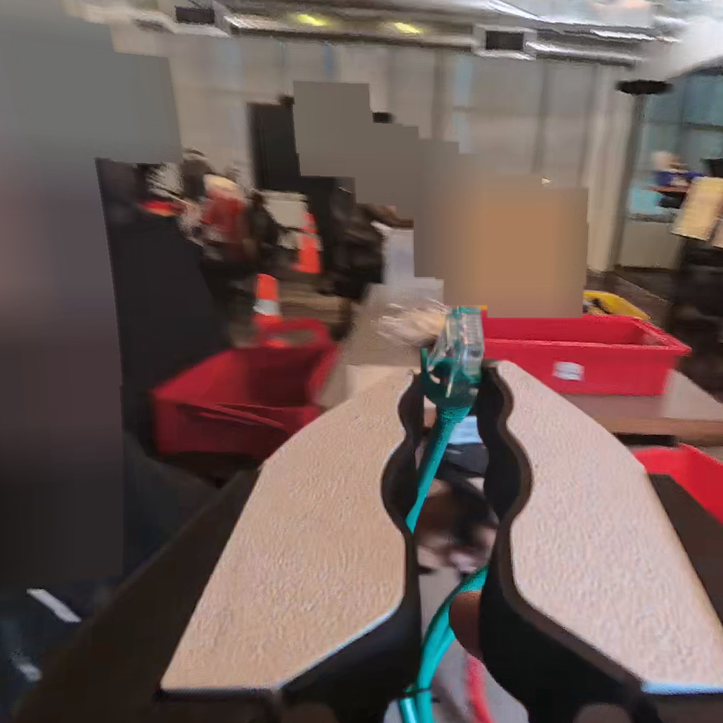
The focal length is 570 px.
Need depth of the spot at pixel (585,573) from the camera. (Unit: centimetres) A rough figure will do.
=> Around 7cm.
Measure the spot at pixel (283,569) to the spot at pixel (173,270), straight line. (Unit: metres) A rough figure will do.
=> Around 1.35m.
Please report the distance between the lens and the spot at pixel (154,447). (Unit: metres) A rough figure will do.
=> Around 1.10m.
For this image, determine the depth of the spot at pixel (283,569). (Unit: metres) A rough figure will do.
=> Around 0.08m.
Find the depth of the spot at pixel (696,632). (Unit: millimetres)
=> Around 60mm.
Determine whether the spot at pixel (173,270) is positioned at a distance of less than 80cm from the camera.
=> No.
